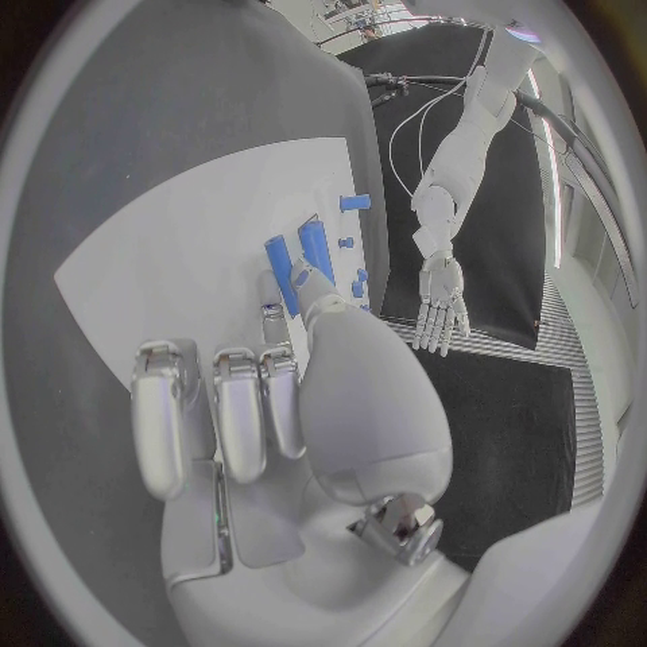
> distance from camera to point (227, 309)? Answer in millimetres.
120 millimetres.
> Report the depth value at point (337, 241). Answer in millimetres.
257 millimetres.
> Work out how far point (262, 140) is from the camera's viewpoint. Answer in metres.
0.13 metres.
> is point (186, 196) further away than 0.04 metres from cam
Yep.
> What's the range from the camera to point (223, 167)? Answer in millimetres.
104 millimetres.
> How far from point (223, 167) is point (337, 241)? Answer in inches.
7 inches.
